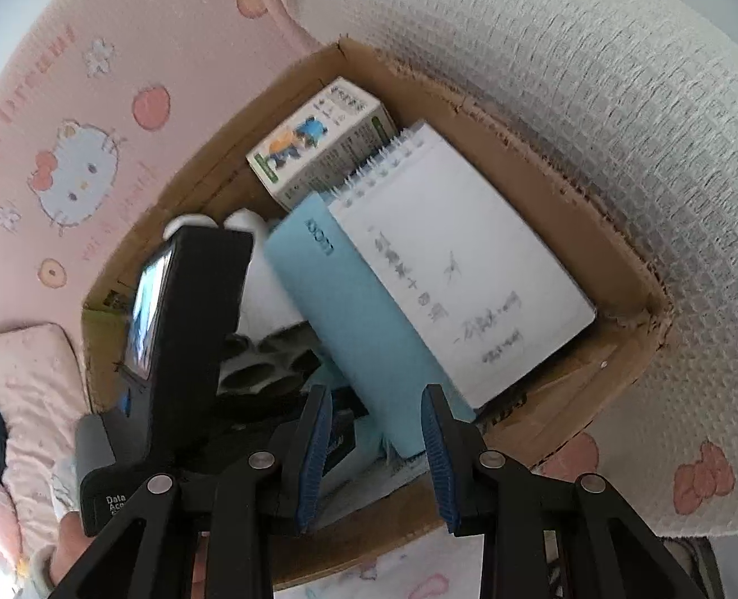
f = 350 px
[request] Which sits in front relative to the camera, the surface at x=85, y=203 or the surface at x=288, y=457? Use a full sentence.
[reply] Of the surface at x=85, y=203 and the surface at x=288, y=457, the shallower in depth is the surface at x=288, y=457.
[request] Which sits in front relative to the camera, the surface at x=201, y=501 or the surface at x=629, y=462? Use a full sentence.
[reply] Of the surface at x=201, y=501 and the surface at x=629, y=462, the shallower in depth is the surface at x=201, y=501.
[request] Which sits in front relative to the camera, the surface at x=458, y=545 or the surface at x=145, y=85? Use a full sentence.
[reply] Of the surface at x=458, y=545 and the surface at x=145, y=85, the shallower in depth is the surface at x=458, y=545.
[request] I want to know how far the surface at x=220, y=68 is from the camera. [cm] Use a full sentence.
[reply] The surface at x=220, y=68 lies at roughly 40.3cm from the camera.
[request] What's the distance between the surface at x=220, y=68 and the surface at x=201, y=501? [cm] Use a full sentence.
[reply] Between the surface at x=220, y=68 and the surface at x=201, y=501, the distance is 55.3cm.
